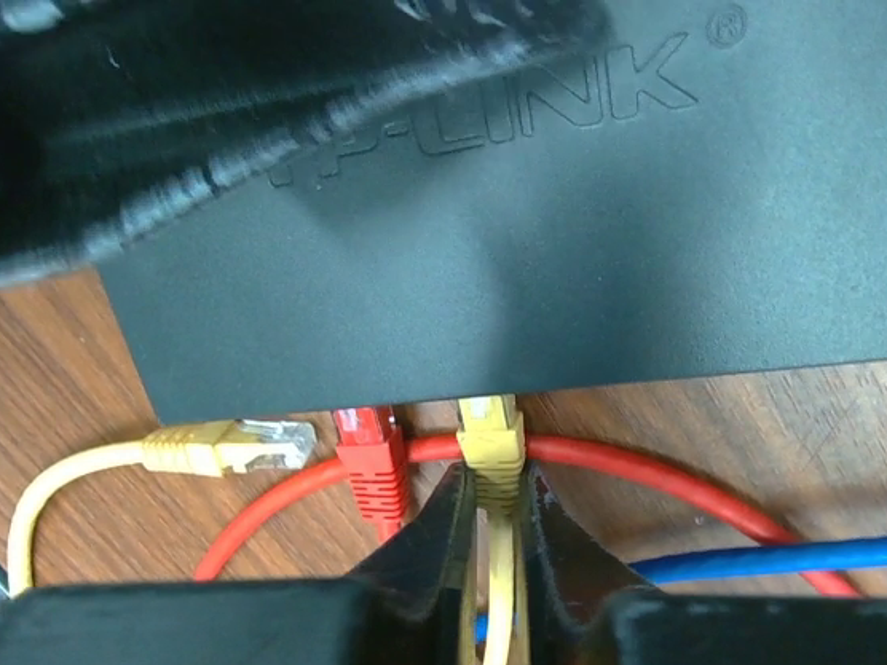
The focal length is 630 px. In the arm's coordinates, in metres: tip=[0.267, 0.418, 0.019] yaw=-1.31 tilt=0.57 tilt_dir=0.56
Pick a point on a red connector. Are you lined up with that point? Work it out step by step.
Red connector: at (370, 450)
Where the gripper would land: (496, 468)
Offset right in the image ≈ -0.027 m
Offset up in the image ≈ 0.007 m
Image right, in the arm's axes = (cos(yaw), sin(yaw)) = (cos(-1.31), sin(-1.31)) = (0.258, -0.966)
Image up, in the arm's axes = (-sin(yaw), cos(yaw)) = (0.966, 0.258)
Move = offset right × image right + offset up × image up = -0.027 × (0.258, -0.966) + 0.007 × (0.966, 0.258) = (0.000, 0.028) m
New position = tip + move = (0.267, 0.418) + (0.000, 0.028) = (0.267, 0.446) m
Length of the move = √(0.000² + 0.028²) = 0.028 m
Lined up (within 0.02 m)? 0.028 ≥ 0.02, so no
